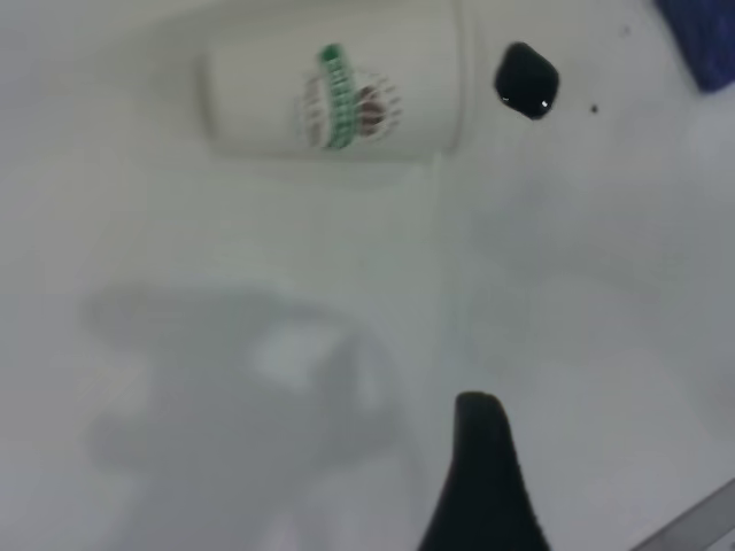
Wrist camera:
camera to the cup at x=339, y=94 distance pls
about 13.0 inches
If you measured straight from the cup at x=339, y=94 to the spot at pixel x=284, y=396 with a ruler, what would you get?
about 6.4 inches
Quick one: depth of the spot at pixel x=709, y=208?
about 17.8 inches
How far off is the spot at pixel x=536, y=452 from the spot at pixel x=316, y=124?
about 9.0 inches
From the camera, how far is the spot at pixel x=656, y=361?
about 17.2 inches
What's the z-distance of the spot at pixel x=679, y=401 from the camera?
about 17.3 inches
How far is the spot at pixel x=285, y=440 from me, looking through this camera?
about 15.1 inches
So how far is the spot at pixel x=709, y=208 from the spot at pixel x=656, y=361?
about 4.1 inches
